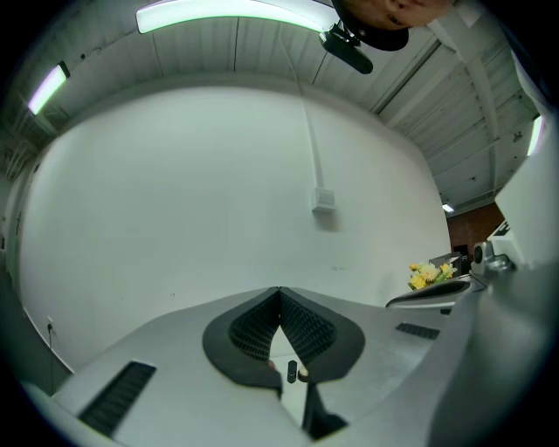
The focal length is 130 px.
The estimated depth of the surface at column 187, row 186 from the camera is 42.3 centimeters.
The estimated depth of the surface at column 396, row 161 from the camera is 84.5 centimeters.
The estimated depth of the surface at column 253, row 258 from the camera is 41.8 centimeters.
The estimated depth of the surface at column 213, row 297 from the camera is 35.9 centimeters.
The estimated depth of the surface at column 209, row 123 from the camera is 51.5 centimeters.
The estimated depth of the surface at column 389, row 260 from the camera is 55.5 centimeters.
